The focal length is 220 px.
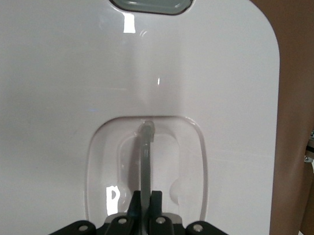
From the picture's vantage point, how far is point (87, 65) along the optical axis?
0.15m

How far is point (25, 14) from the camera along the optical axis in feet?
0.48

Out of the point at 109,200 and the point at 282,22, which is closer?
the point at 109,200

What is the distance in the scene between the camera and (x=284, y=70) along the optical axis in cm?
45.9

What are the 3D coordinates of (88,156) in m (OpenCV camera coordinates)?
(-0.051, 0.030, 0.167)

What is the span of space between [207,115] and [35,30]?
0.432ft

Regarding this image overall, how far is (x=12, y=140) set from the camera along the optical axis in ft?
0.51

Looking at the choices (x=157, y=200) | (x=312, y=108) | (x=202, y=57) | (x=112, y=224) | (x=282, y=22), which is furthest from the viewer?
(x=312, y=108)

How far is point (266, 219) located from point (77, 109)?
18.3cm

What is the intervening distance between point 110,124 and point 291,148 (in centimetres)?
47.9

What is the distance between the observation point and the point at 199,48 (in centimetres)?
16.2

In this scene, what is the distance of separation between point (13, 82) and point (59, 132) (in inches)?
1.75

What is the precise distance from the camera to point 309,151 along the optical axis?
1.570 feet

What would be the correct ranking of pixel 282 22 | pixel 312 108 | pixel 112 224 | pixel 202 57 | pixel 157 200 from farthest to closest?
pixel 312 108 > pixel 282 22 > pixel 202 57 > pixel 157 200 > pixel 112 224

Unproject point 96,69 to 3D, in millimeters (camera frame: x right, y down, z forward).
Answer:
(-41, -33, 156)

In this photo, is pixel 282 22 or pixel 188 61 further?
pixel 282 22

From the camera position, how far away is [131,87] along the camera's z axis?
0.16 metres

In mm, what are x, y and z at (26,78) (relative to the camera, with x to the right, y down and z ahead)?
(-87, -26, 151)

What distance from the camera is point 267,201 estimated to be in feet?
0.61

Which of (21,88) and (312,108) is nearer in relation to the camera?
(21,88)

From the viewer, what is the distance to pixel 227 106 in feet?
0.56

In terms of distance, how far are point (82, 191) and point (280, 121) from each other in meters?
0.45

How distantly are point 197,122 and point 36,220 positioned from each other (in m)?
0.14
